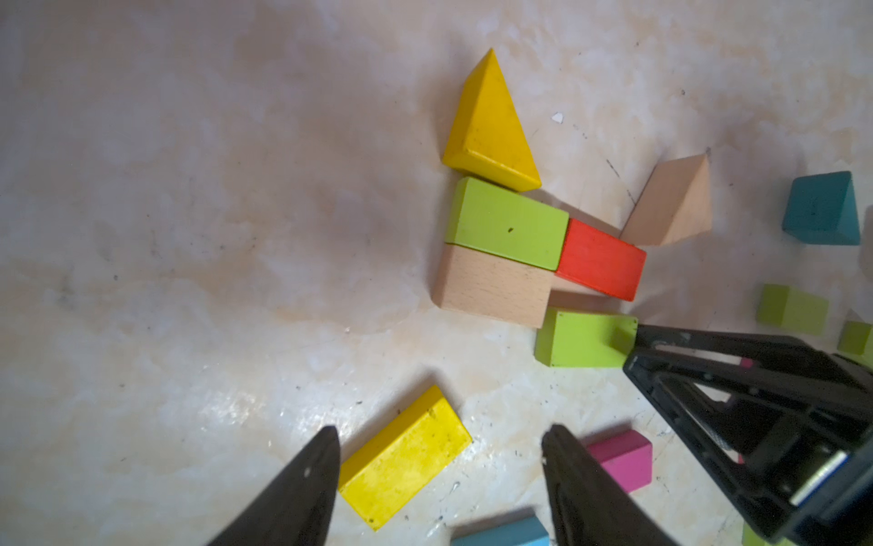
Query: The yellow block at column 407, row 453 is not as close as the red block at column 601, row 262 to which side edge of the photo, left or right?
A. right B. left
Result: A. right
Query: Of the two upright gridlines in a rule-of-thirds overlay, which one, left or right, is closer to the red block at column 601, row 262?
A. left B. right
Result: B. right
